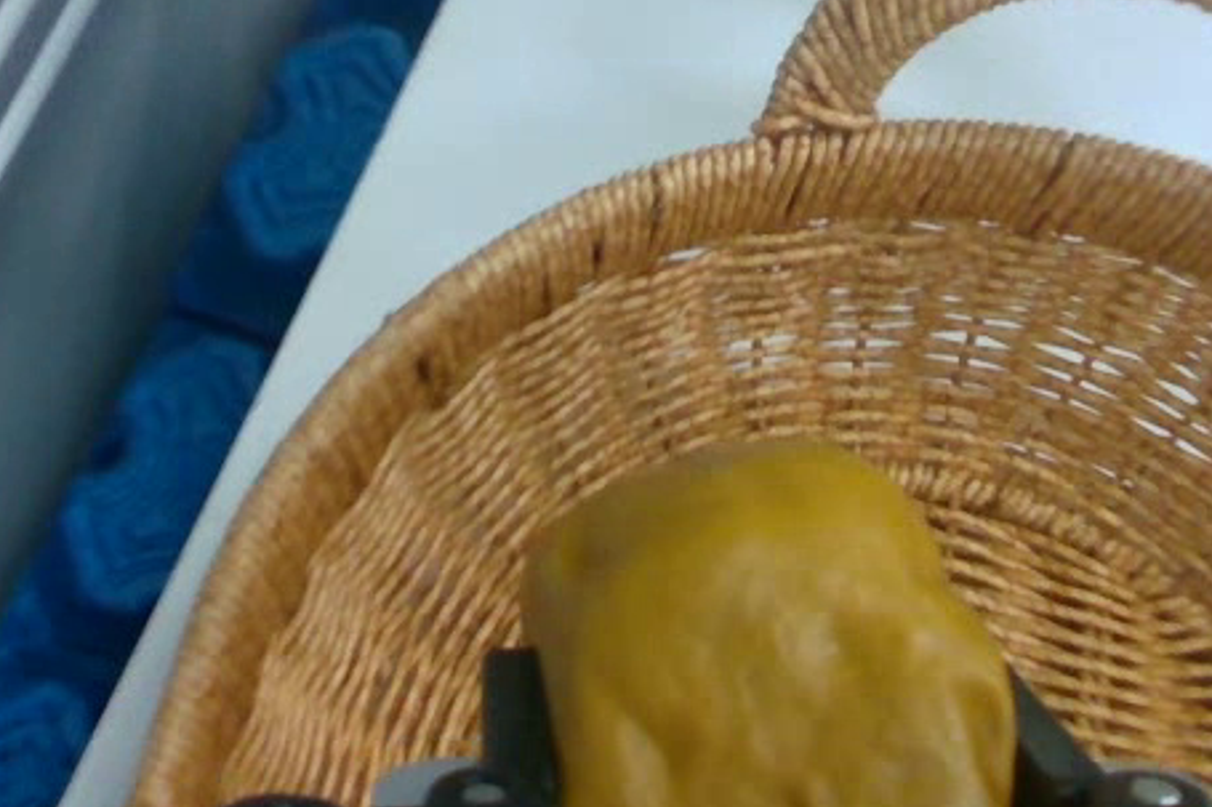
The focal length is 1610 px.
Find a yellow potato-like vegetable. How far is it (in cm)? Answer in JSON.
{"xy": [781, 707], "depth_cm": 15.3}
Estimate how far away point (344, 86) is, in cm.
71.5
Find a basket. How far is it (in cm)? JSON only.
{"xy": [1066, 328], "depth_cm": 33.7}
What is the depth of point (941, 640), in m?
0.156
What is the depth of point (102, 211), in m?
0.750
